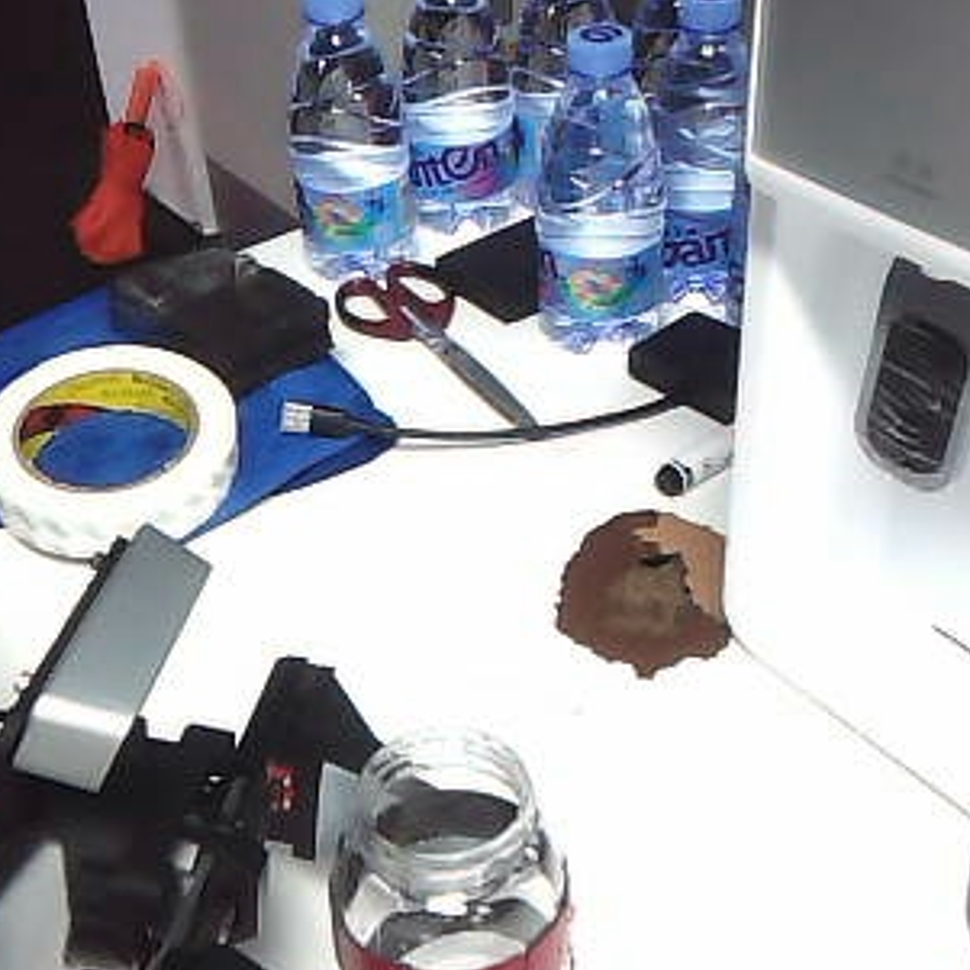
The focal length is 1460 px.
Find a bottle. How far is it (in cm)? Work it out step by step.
Pixel: (601, 169)
Endpoints: (601, 24), (601, 339)
Size in pixels = 339 − 24 = 315 px
Actual size ≈ 16.0 cm
Distance = focal length × actual size / size in pixels = 1460 × 16.0 / 315 = 74.2 cm
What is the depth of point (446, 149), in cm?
87.2
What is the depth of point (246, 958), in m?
0.38
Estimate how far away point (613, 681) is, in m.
0.59
